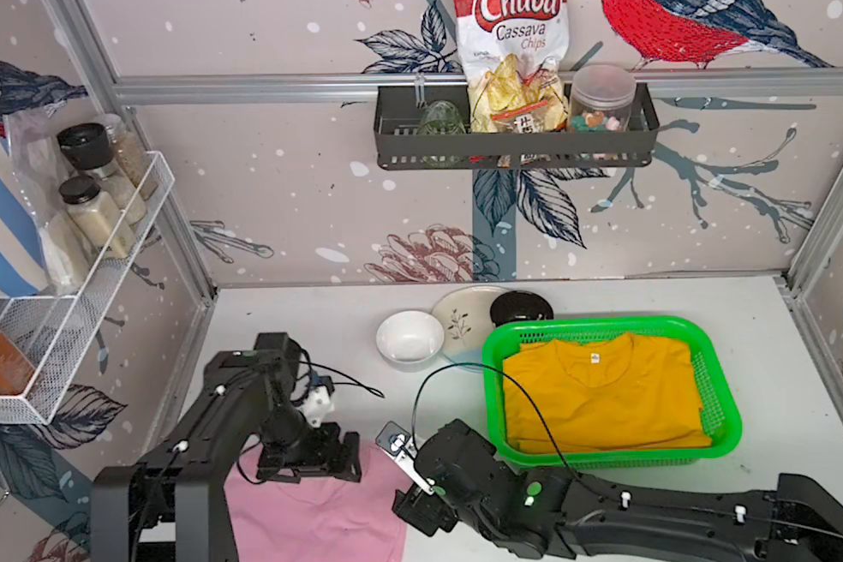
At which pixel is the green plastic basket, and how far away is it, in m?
(721, 421), 0.947 m
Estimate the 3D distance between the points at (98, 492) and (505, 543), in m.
0.348
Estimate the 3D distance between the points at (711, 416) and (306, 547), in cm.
63.9
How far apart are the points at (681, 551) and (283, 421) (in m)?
0.468
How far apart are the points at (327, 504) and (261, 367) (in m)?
0.339
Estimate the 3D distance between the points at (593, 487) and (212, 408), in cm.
36.1
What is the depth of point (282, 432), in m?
0.752
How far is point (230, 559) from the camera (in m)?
0.514
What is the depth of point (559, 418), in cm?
99.1
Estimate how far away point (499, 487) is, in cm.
62.5
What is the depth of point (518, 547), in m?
0.591
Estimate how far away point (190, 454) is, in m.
0.512
